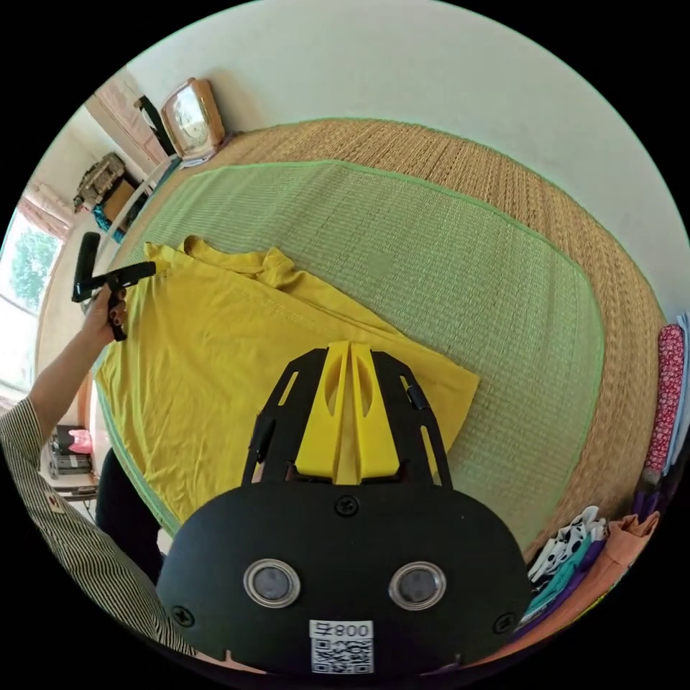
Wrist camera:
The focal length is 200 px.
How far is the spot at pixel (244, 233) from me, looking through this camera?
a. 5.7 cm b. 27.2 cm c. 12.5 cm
b. 27.2 cm

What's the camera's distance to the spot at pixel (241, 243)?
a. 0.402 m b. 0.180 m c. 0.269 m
c. 0.269 m

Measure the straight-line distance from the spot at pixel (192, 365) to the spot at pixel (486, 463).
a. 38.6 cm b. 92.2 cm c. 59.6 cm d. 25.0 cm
a. 38.6 cm

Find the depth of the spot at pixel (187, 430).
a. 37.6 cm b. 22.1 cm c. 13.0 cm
b. 22.1 cm

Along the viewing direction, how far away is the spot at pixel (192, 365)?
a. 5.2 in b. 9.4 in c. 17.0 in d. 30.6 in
b. 9.4 in

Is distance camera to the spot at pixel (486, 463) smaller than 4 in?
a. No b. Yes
a. No

